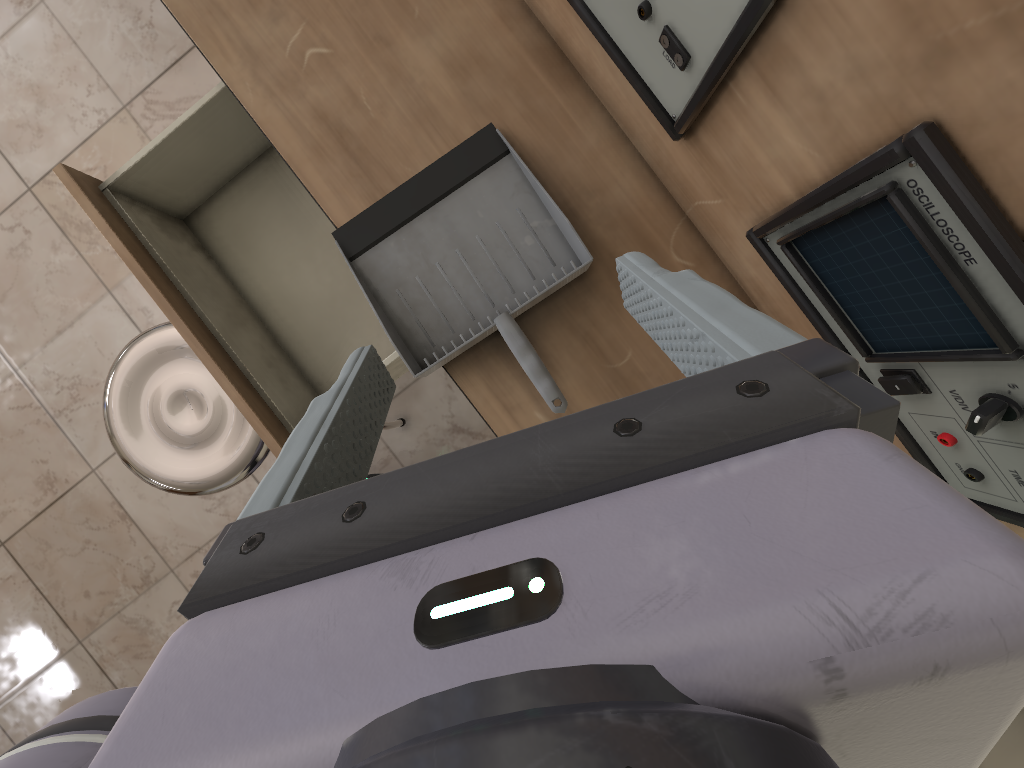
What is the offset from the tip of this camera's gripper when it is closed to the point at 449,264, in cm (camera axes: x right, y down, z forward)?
(-7.2, -12.3, 32.8)

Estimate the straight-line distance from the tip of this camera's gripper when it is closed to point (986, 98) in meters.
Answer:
0.275

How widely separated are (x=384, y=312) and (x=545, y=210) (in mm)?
236

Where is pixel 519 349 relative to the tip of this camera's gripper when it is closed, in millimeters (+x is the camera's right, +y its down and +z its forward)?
(14, -13, 277)

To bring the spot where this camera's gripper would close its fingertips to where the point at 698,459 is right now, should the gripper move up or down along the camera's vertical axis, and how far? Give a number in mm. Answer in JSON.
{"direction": "down", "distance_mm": 37}

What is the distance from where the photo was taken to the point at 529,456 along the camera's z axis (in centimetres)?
7.1

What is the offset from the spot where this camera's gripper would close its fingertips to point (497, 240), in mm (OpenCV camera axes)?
(-12, -151, 324)

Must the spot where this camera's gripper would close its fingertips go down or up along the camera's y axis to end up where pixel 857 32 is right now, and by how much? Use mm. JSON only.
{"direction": "up", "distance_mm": 176}

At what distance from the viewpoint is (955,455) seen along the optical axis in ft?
1.229

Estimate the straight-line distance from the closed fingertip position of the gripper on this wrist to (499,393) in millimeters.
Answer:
338

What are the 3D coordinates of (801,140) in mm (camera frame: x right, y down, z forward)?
(218, -183, 310)

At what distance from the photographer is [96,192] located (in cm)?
57.6

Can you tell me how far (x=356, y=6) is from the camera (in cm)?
50.6

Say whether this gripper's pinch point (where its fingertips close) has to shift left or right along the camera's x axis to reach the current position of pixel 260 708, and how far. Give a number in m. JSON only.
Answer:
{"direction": "left", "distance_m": 0.024}

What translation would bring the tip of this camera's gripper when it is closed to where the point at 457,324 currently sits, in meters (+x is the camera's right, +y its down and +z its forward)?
(-0.062, -0.049, 0.331)

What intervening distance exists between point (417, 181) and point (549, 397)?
314 mm

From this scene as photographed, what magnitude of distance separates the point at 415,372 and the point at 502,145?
29.5 cm

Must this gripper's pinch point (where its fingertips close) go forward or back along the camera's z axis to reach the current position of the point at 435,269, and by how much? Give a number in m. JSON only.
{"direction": "forward", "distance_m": 0.328}

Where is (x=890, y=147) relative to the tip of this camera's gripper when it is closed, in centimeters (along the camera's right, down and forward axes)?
(23.5, -11.8, 6.6)

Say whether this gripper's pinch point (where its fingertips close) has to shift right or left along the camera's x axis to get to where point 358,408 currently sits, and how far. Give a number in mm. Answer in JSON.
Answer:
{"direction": "left", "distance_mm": 51}
